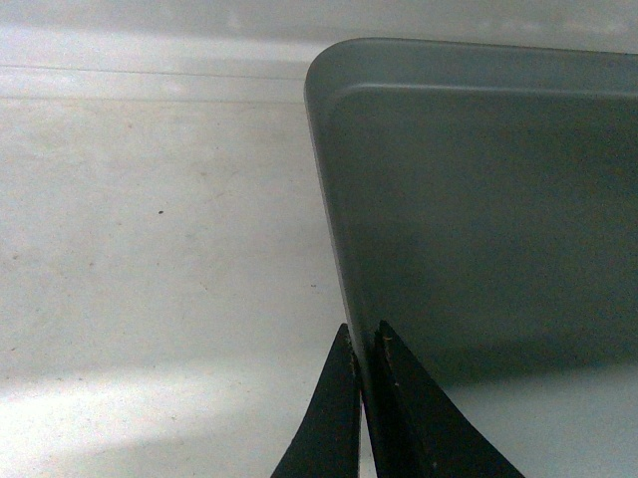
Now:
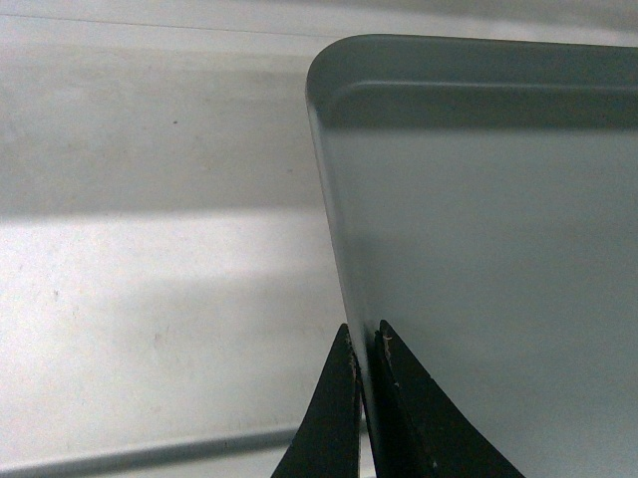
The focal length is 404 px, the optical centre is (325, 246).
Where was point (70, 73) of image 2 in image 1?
[24, 139]
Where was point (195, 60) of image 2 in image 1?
[188, 115]
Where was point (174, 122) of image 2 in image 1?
[160, 212]
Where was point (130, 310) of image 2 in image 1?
out of view
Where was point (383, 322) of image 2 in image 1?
on the gripper
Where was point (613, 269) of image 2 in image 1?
out of view
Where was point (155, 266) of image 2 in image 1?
out of view
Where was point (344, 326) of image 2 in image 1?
on the gripper
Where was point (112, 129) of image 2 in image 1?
[75, 227]
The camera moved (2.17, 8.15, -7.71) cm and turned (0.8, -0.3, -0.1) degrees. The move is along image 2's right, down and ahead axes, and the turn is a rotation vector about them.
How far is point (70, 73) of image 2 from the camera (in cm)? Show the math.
Same point in image 1: (24, 139)
Lens distortion: small
With the camera's turn undone = (24, 139) rotated by (-0.8, 0.3, 0.1) degrees = (29, 145)
Shift in y = 145 - 73 = 72 px
Pixels from centre = 145 - 246 = -101 px
Depth = (focal length × move down - pixels from centre × move ahead) / shift = (404 × 8.15 - (-101) × (-7.71)) / 72 = (3292.6 - 778.71) / 72 = 2513.89 / 72 = 34.9 cm
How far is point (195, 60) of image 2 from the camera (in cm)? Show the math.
Same point in image 1: (188, 115)
Lens distortion: small
With the camera's turn undone = (188, 115) rotated by (-0.8, 0.3, 0.1) degrees = (191, 121)
Shift in y = 121 - 60 = 61 px
Pixels from centre = 121 - 246 = -125 px
Depth = (focal length × move down - pixels from centre × move ahead) / shift = (404 × 8.15 - (-125) × (-7.71)) / 61 = (3292.6 - 963.75) / 61 = 2328.85 / 61 = 38.2 cm
